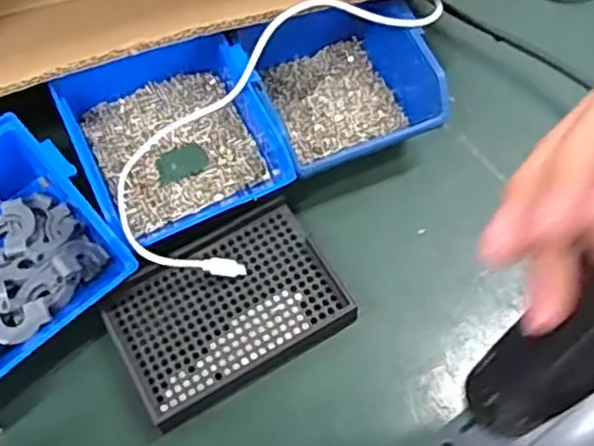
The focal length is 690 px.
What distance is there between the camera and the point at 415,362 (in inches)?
15.98

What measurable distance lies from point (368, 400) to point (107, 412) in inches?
6.11

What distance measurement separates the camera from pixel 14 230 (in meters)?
0.445

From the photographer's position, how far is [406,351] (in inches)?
16.08

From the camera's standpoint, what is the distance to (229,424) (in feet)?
1.326

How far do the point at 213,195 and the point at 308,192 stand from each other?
0.211 ft

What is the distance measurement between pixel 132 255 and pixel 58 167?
70mm

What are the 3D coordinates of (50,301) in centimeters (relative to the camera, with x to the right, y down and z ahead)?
(-15.1, 4.8, 41.6)

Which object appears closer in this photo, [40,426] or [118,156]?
[40,426]

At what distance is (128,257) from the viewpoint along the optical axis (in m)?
0.397

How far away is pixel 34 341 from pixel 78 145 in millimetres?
119

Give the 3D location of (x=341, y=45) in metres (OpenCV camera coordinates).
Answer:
(0.033, -0.132, 0.514)

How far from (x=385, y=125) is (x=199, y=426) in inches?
9.17

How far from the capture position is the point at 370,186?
0.466m

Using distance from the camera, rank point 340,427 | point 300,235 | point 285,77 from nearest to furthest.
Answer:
point 340,427 → point 300,235 → point 285,77

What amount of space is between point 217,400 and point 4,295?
145mm

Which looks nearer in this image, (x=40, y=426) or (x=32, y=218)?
(x=40, y=426)

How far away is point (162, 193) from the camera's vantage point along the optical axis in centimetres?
45.1

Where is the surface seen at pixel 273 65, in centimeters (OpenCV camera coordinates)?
(-1.7, -11.5, 50.6)

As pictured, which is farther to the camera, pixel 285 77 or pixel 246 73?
pixel 285 77

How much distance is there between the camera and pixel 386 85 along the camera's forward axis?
494 millimetres

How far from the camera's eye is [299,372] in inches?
16.24

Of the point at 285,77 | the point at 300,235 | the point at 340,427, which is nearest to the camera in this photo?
the point at 340,427
